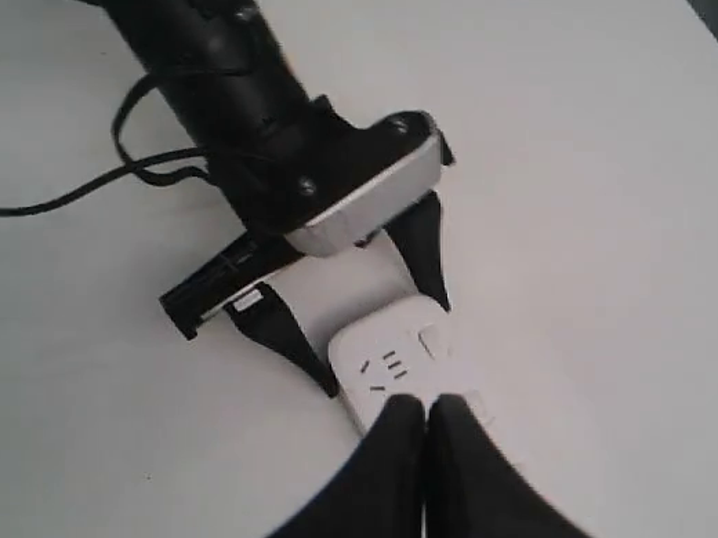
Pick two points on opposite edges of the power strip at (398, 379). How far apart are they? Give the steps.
True span: about 6.5 cm
Edge pixels: (344, 400), (460, 356)
Apparent span = sqrt((460 - 344)^2 + (400 - 356)^2) = 124 px
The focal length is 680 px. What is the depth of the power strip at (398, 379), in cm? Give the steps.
Distance from the camera = focal length * true span / apparent span = 680 * 6.5 / 124 = 35.6 cm
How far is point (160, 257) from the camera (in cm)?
42.5
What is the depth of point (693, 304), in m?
0.436
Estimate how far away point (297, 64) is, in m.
0.490
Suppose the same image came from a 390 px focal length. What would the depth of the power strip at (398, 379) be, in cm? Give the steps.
Distance from the camera = focal length * true span / apparent span = 390 * 6.5 / 124 = 20.4 cm
